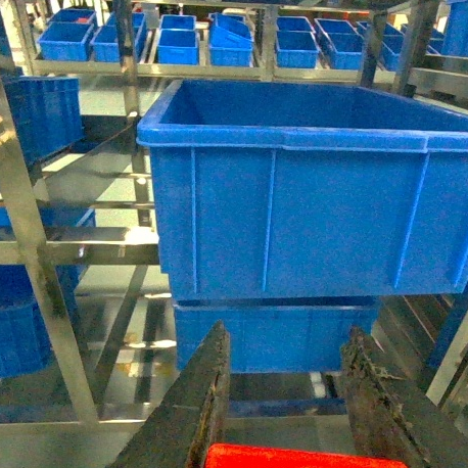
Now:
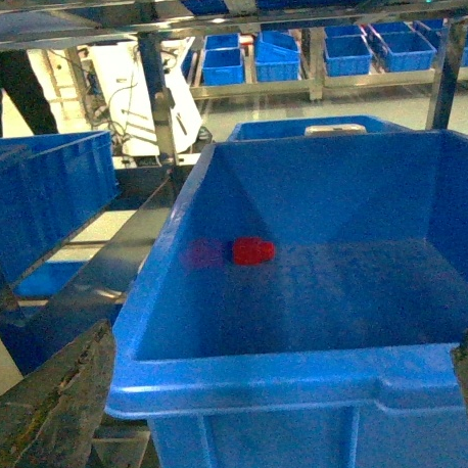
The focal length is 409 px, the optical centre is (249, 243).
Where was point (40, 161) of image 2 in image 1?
[23, 86]
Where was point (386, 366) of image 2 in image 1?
[288, 129]
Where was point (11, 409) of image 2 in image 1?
on the gripper
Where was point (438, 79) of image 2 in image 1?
[363, 58]
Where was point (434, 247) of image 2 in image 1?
hidden
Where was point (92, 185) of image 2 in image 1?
[63, 121]
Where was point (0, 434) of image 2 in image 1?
on the gripper
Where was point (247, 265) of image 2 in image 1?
hidden
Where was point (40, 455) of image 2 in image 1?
on the gripper
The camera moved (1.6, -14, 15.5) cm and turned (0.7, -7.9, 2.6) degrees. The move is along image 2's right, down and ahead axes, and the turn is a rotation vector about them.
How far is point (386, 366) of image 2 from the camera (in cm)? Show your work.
Match in image 1: (288, 129)
Lens distortion: small
With the camera's turn undone = (288, 129) rotated by (-0.7, 7.9, -2.6) degrees = (341, 129)
Shift in y = 129 − 366 = -237 px
Pixels from centre = 129 − 243 = -114 px
Depth = (focal length × move down − pixels from centre × move ahead) / shift = (409 × (-14) − (-114) × 15.5) / (-237) = (-5726 − (-1767)) / (-237) = -3959 / (-237) = 16.7 cm
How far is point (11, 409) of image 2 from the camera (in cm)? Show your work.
Match in image 1: it moves with the camera, so can't triangulate
Depth by eye ≈ 6.8 cm
